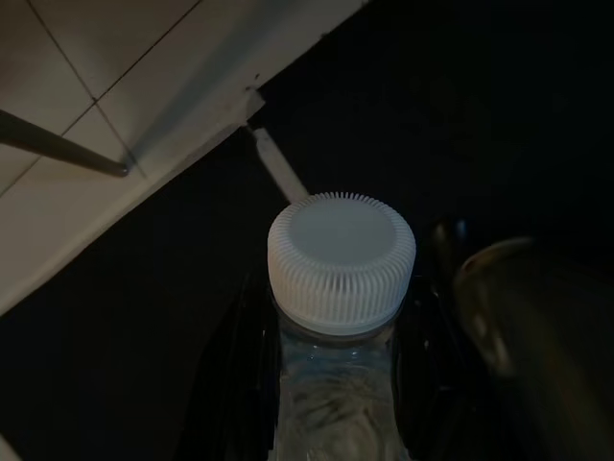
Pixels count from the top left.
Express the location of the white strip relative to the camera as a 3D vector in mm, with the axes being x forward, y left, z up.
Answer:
(591, 47, 94)
